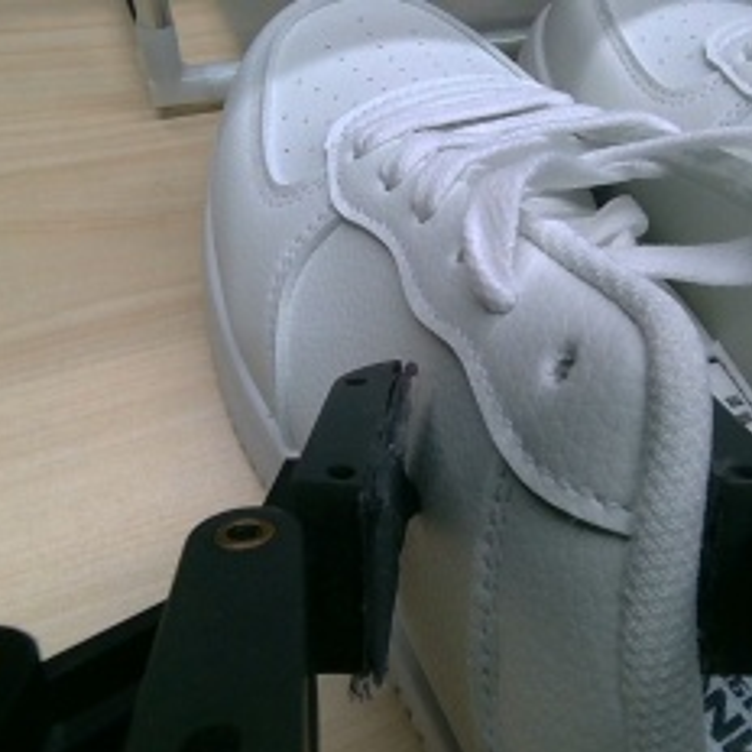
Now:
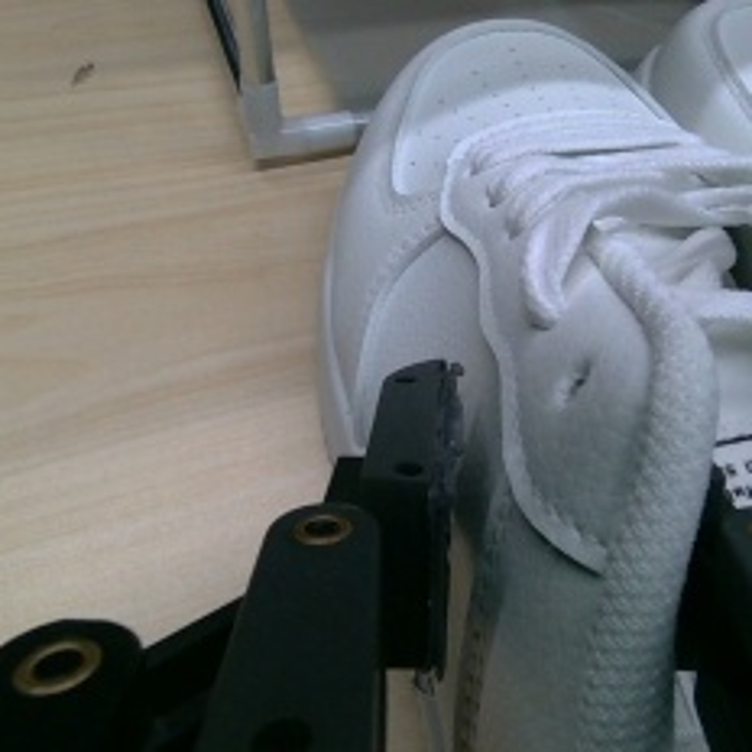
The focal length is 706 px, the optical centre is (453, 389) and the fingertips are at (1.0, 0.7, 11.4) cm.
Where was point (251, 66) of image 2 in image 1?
[146, 10]
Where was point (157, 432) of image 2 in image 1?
[52, 374]
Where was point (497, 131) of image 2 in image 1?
[369, 108]
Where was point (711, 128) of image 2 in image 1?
[592, 82]
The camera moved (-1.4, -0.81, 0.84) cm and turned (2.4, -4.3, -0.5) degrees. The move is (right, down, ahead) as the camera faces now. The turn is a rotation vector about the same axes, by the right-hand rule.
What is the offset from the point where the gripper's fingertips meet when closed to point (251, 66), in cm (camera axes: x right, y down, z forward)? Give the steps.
In image 1: (146, 10)
Lens distortion: small
With the camera's turn undone = (146, 10) rotated by (-2.4, 4.3, 0.5) degrees = (216, 55)
Shift in x = 216 − 251 = -35 px
Pixels from centre = 216 − 453 = -237 px
Depth = (focal length × move right − pixels from centre × move ahead) / shift = (706 × (-1.4) − (-237) × 0.84) / (-35) = (-988.4 − (-199.08)) / (-35) = -789.32 / (-35) = 22.6 cm
Right of the camera = (x − centre x) × depth / focal length = (251 − 453) × 22.6 / 706 = -6.5 cm
Down from the camera = (y − centre y) × depth / focal length = (66 − 389) × 22.6 / 706 = -10.3 cm
Offset = (right, down, depth) − fingertips = (-6.5, -10.3, 22.6) − (1.0, 0.7, 11.4) = (-7.5, -11.0, 11.2) cm
Is that point where the fingertips would close? no
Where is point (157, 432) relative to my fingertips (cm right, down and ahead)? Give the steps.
In image 1: (52, 374)
Lens distortion: small
With the camera's turn undone = (52, 374) rotated by (-2.4, 4.3, 0.5) degrees = (119, 400)
Shift in x = 119 − 157 = -38 px
Pixels from centre = 119 − 453 = -334 px
Depth = (focal length × move right − pixels from centre × move ahead) / shift = (706 × (-1.4) − (-334) × 0.84) / (-38) = (-988.4 − (-280.56)) / (-38) = -707.84 / (-38) = 18.6 cm
Right of the camera = (x − centre x) × depth / focal length = (157 − 453) × 18.6 / 706 = -7.8 cm
Down from the camera = (y − centre y) × depth / focal length = (432 − 389) × 18.6 / 706 = 1.1 cm
Offset = (right, down, depth) − fingertips = (-7.8, 1.1, 18.6) − (1.0, 0.7, 11.4) = (-8.8, 0.4, 7.2) cm
Is that point where the fingertips would close? no
